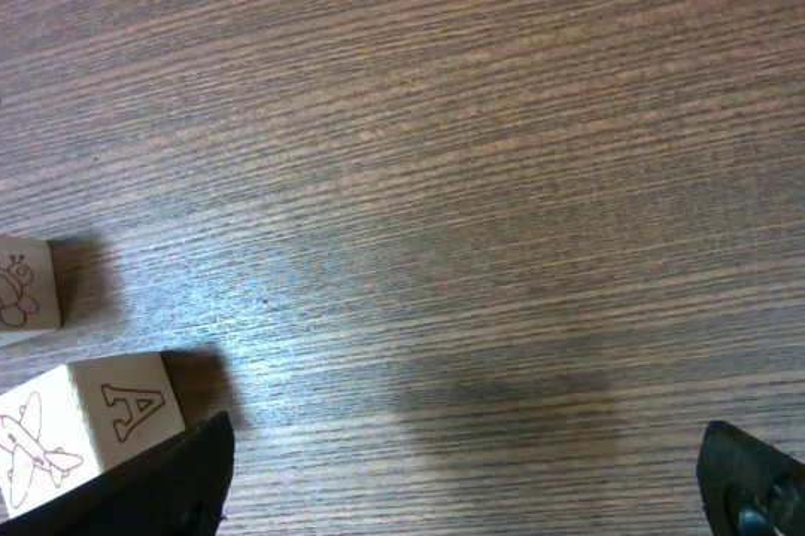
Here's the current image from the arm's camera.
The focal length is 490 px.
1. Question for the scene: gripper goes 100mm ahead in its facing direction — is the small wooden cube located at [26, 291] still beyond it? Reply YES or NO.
NO
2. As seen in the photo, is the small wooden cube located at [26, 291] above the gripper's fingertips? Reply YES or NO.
YES.
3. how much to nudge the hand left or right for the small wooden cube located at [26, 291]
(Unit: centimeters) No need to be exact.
Looks like 13cm to the left.
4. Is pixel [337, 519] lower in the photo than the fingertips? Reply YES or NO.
YES.
